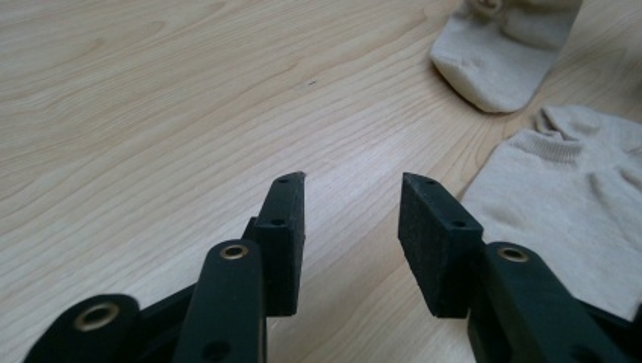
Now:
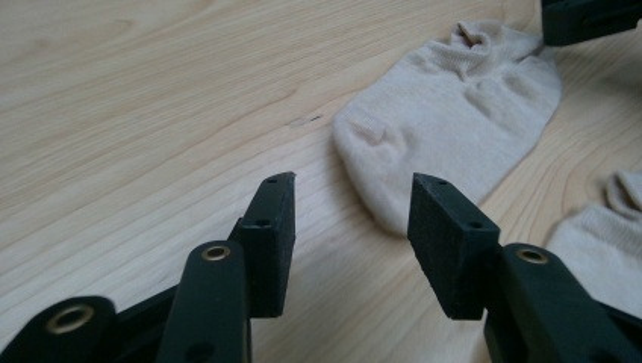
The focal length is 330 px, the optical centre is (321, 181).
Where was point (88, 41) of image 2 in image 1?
[134, 38]
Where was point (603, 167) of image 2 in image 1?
[536, 107]
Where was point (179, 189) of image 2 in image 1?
[216, 133]
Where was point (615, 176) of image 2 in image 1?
[541, 111]
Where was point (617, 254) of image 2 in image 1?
[539, 161]
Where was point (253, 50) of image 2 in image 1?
[260, 38]
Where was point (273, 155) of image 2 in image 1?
[282, 108]
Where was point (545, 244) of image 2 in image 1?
[488, 158]
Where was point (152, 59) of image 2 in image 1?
[184, 48]
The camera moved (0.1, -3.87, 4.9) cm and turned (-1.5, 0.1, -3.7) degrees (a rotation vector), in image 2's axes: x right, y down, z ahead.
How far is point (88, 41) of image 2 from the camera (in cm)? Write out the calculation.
Match in image 1: (134, 38)
Lens distortion: small
Corrected for the turn = (134, 38) rotated by (1.5, -0.1, 3.7) degrees = (141, 15)
Parallax in x = 141 − 88 = 53 px
Pixels from centre = 141 − 321 = -180 px
Depth = (focal length × move right − pixels from centre × move ahead) ÷ parallax = (330 × 0.1 − (-180) × 4.9) ÷ 53 = (33 − (-882)) ÷ 53 = 915 ÷ 53 = 17.3 cm
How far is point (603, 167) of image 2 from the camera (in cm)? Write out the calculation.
Match in image 1: (536, 107)
Lens distortion: small
Corrected for the turn = (536, 107) rotated by (1.5, -0.1, 3.7) degrees = (541, 112)
Parallax in x = 541 − 603 = -62 px
Pixels from centre = 541 − 321 = 220 px
Depth = (focal length × move right − pixels from centre × move ahead) ÷ parallax = (330 × 0.1 − 220 × 4.9) ÷ (-62) = (33 − 1078) ÷ (-62) = -1045 ÷ (-62) = 16.9 cm
